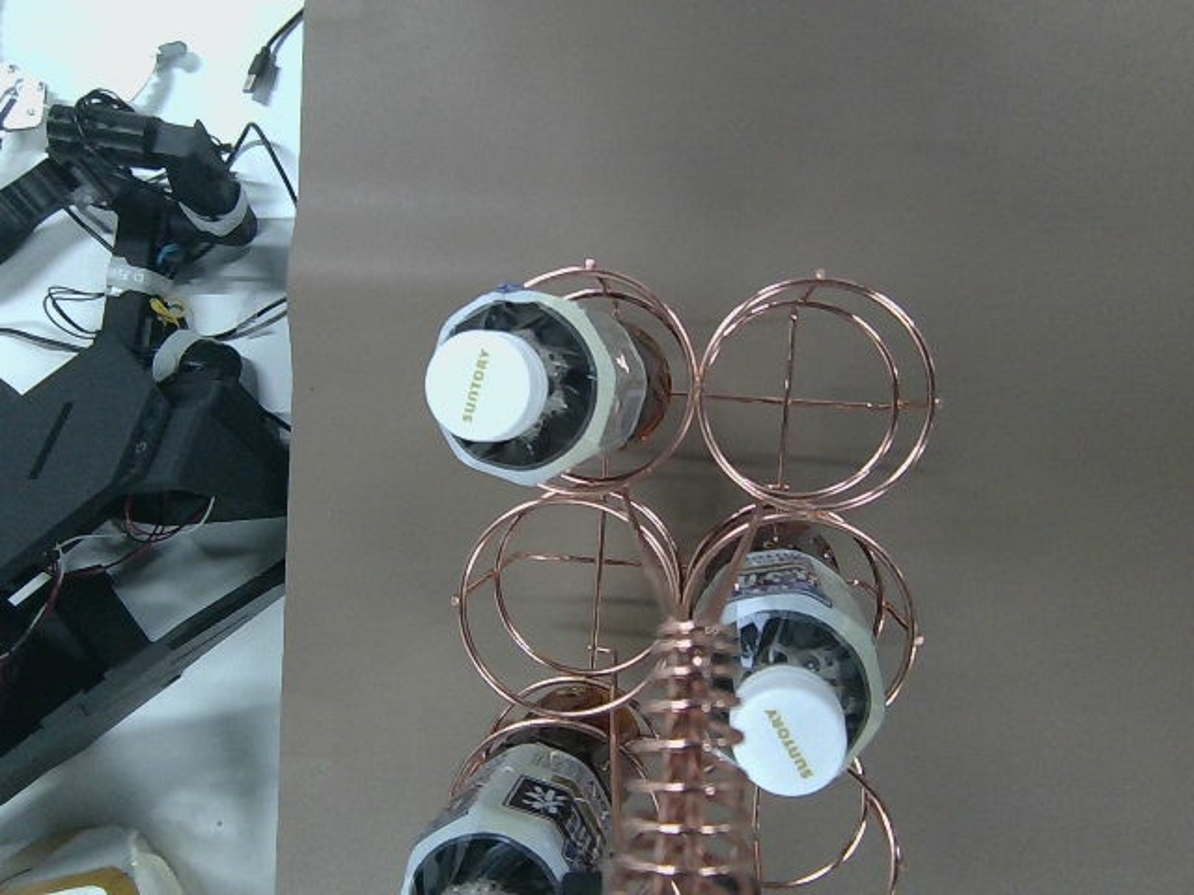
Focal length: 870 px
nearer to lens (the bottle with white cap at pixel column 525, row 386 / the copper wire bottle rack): The bottle with white cap.
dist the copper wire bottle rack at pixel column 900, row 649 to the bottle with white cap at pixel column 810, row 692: 258 mm.
